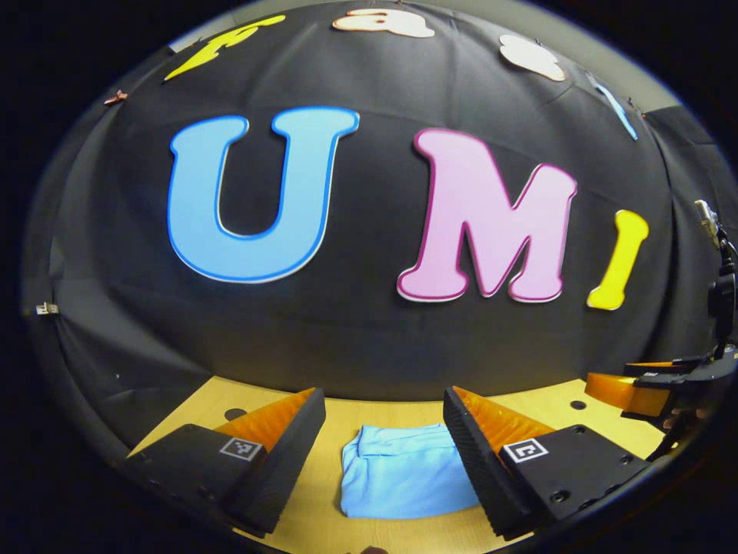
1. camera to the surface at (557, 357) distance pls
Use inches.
The surface at (557, 357) has a depth from the camera of 17.5 inches.
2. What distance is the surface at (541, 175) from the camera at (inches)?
The depth of the surface at (541, 175) is 12.8 inches.
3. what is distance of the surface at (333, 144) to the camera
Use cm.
Along the camera's viewing axis, the surface at (333, 144) is 30.8 centimetres out.
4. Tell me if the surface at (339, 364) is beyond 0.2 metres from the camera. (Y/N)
Y
